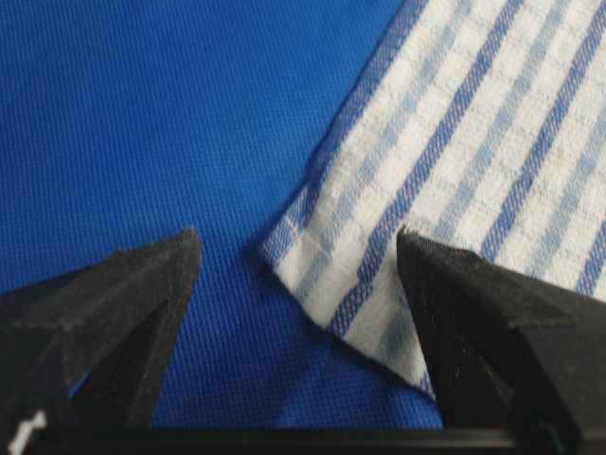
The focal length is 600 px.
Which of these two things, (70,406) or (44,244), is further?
(44,244)

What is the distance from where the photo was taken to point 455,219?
0.540 feet

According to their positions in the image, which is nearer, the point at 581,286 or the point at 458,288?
the point at 458,288

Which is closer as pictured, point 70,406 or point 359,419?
point 70,406

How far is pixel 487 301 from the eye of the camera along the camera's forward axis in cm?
10.5

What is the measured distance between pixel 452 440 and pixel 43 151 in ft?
0.45

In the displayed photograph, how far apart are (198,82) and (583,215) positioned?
0.12 m

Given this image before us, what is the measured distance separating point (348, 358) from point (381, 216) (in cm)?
3.9

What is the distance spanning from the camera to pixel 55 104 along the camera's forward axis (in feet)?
0.58

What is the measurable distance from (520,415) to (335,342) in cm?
7.0

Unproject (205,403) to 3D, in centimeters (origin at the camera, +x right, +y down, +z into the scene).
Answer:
(-2.2, 4.5, 15.2)

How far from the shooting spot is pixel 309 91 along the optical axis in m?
0.18

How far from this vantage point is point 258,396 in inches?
6.01

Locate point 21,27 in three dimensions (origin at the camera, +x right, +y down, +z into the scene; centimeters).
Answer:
(-8.3, -5.9, 18.2)

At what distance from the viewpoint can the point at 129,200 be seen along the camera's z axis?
0.551ft

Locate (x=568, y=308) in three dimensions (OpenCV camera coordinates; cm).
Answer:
(4.6, 1.4, 10.0)

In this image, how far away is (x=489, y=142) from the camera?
17.1cm

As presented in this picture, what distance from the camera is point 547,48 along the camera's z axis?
178 millimetres

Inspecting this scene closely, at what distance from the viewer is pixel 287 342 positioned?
157 mm

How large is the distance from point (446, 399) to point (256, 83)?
0.337ft

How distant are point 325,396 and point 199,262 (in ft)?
0.16
